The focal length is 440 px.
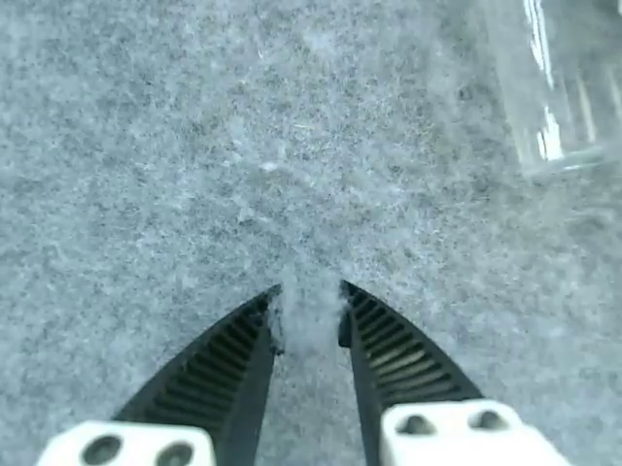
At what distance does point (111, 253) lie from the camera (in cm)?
14.2

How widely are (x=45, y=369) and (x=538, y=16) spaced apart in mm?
191

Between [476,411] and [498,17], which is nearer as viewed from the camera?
[476,411]

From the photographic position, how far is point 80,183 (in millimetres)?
144

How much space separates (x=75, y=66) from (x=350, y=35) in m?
0.09

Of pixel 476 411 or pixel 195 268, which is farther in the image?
pixel 195 268

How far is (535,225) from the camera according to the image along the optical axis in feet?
0.44

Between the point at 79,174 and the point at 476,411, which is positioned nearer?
the point at 476,411

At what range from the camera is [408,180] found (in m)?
0.14

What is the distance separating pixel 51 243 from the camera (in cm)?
14.4

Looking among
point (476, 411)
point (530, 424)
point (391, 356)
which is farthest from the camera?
point (530, 424)

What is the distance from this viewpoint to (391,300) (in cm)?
13.6

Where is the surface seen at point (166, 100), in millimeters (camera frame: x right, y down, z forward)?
(-46, -43, 143)

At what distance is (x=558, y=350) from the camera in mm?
132

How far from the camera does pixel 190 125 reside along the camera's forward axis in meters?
0.14

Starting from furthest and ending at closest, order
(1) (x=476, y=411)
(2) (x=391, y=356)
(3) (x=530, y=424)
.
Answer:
(3) (x=530, y=424) → (2) (x=391, y=356) → (1) (x=476, y=411)

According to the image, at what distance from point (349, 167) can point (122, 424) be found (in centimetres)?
9.4

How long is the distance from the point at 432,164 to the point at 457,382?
6.9cm

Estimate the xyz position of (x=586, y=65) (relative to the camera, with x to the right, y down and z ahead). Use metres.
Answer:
(0.085, -0.051, 0.135)

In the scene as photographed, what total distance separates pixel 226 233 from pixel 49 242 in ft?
0.19

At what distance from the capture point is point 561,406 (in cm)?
13.2

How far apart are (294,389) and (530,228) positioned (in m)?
0.09

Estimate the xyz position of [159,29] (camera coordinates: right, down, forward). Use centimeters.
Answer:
(-4.9, -6.6, 14.4)
